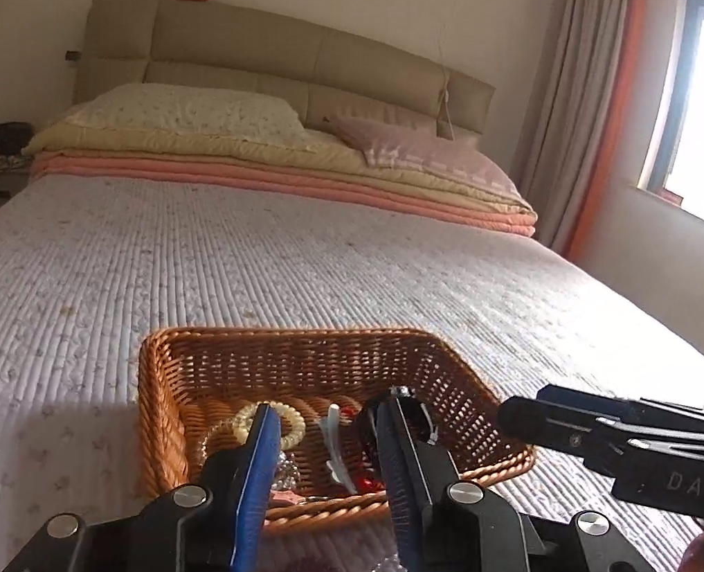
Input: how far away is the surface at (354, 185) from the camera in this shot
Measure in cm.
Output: Around 125.4 cm.
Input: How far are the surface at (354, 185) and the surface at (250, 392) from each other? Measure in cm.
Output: Around 98.8 cm.
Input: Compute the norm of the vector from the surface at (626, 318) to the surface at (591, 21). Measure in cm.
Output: Around 179.1 cm.
